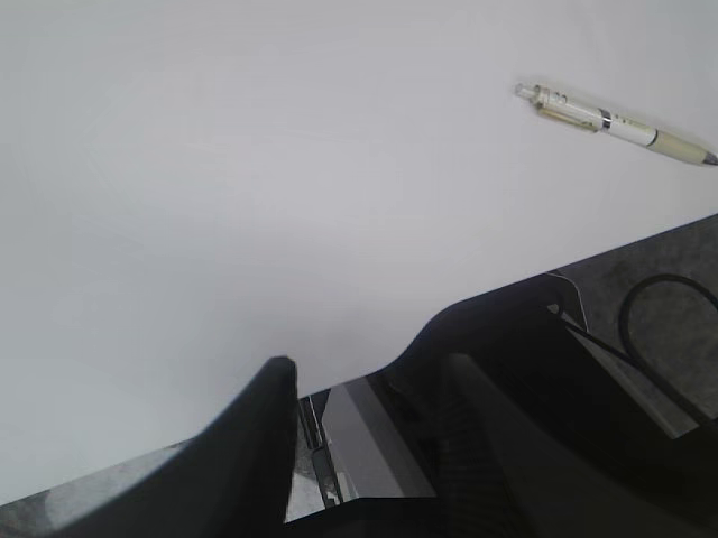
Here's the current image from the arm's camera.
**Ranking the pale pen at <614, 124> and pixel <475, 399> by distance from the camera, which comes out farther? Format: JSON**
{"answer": "pale pen at <614, 124>"}

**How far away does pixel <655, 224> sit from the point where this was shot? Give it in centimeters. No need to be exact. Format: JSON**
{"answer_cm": 36}

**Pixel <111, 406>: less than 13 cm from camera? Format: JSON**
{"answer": false}

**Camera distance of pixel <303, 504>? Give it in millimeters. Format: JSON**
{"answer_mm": 1140}

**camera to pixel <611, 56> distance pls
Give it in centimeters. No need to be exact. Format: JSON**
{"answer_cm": 35}

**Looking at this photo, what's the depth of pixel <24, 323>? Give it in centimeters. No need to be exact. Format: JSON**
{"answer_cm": 30}

